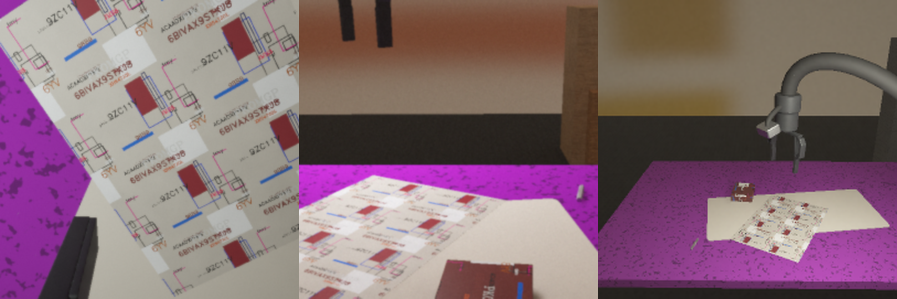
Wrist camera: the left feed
From where the picture was taken, the spot at pixel (37, 62) is about 0.314 meters away.
Measured point to point, the spot at pixel (75, 29) and the spot at pixel (289, 261) are 0.286 meters apart.
Taking depth into account, the spot at pixel (26, 157) and the spot at pixel (37, 62) are 0.084 meters apart.
The distance from the camera to the spot at pixel (75, 29) is 0.306 meters.
The scene depth at the spot at pixel (151, 98) is 0.324 meters.
Along the camera's viewing axis, the spot at pixel (171, 49) is 0.312 meters out.
